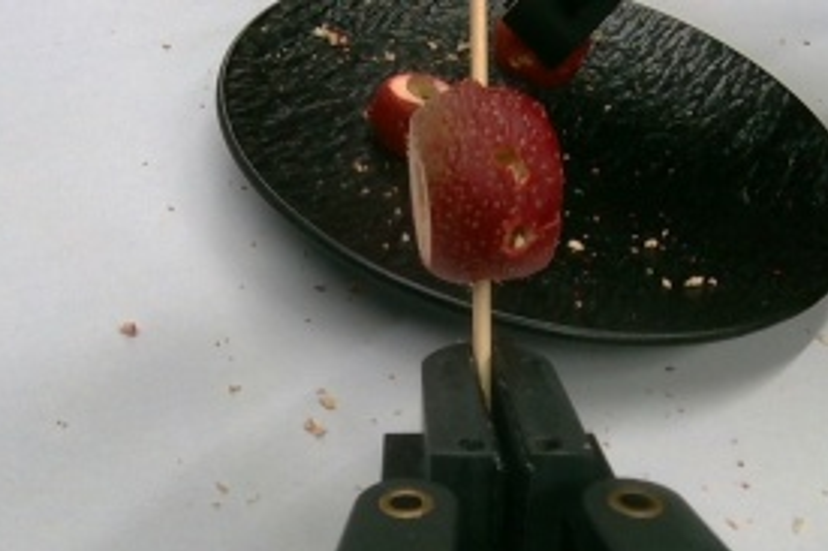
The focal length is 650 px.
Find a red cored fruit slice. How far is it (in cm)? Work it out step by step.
Location: (486, 161)
Edges: (486, 88), (486, 278)
Size in pixels = 278 - 88 = 190 px
Actual size ~ 2.3 cm
Distance from the camera = focal length * actual size / size in pixels = 650 * 2.3 / 190 = 7.9 cm
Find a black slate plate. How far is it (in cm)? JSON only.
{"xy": [712, 191], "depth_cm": 21.5}
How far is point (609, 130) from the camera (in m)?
0.237
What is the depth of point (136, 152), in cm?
20.7
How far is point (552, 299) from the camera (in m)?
0.162
